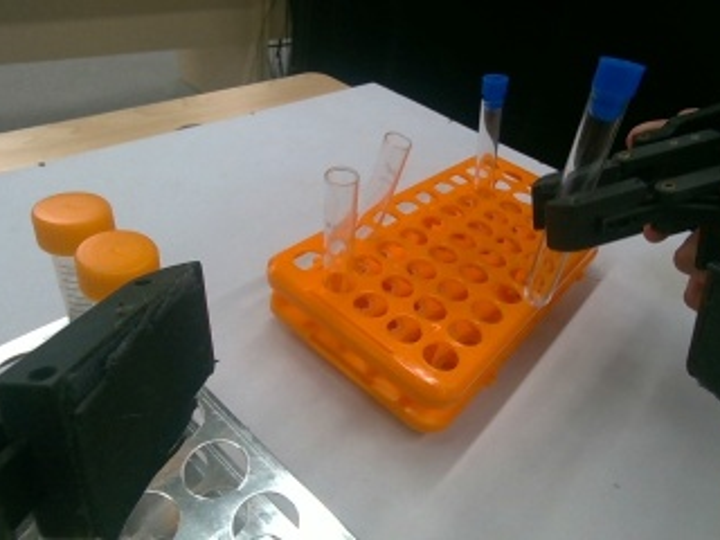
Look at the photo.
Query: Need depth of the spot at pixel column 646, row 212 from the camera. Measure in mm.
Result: 182
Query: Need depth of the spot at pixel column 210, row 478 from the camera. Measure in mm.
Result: 149
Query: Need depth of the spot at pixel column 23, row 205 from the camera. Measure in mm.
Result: 351
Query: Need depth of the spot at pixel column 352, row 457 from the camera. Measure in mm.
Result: 238
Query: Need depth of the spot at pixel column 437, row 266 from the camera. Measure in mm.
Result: 283
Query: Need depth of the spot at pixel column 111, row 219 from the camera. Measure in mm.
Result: 157
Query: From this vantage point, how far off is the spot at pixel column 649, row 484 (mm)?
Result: 243
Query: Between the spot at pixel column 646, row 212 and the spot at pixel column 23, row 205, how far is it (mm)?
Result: 382
